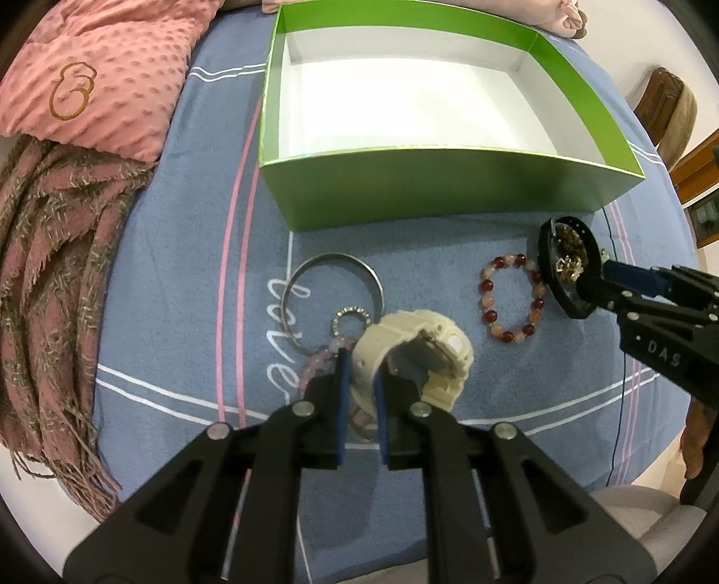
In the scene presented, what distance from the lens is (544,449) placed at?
5.43 inches

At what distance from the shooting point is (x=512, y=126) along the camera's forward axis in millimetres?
191

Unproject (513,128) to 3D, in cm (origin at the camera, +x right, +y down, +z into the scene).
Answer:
(14.0, -14.3, 19.0)

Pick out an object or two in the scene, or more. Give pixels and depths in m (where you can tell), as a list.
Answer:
- silver bangle (333, 257)
- fringed scarf (50, 279)
- pink bead bracelet (315, 364)
- cream watch (423, 355): 0.126 m
- empty green box (450, 189): 0.134 m
- small sparkly ring (353, 310)

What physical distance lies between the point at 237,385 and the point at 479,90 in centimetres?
31.8

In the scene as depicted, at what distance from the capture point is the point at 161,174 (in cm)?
16.8

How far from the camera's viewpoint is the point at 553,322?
157mm

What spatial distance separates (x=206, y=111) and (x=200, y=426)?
256 mm

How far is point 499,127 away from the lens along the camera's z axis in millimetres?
189

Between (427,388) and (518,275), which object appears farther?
(518,275)

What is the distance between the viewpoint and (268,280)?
0.16 m

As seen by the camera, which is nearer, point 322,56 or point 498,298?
point 498,298

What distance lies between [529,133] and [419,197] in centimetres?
16.5

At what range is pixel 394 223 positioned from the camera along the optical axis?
167mm

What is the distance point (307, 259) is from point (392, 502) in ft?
0.52

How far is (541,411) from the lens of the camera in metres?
0.14

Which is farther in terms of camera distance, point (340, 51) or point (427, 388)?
point (340, 51)

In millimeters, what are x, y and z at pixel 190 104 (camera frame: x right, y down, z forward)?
(-161, -174, 183)
